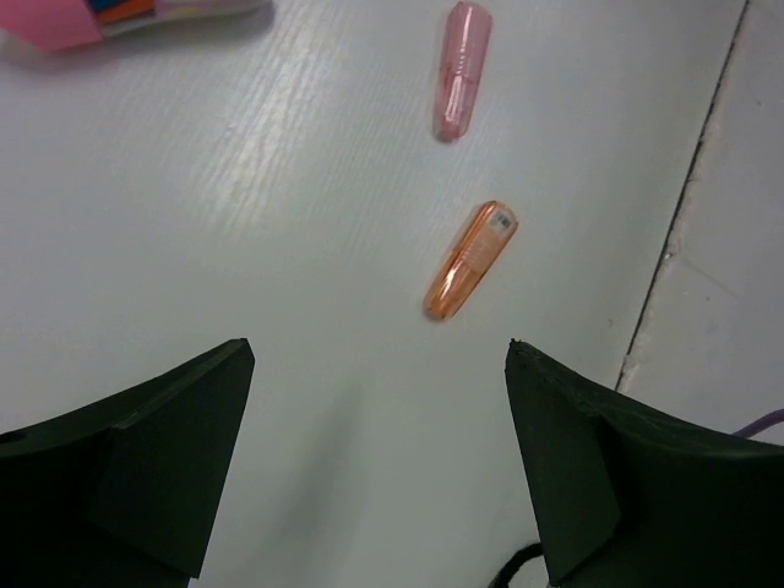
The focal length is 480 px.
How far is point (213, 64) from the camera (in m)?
0.255
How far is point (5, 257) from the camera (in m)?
0.224
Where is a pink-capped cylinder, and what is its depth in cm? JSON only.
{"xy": [469, 25], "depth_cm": 29.8}
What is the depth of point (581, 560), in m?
0.092
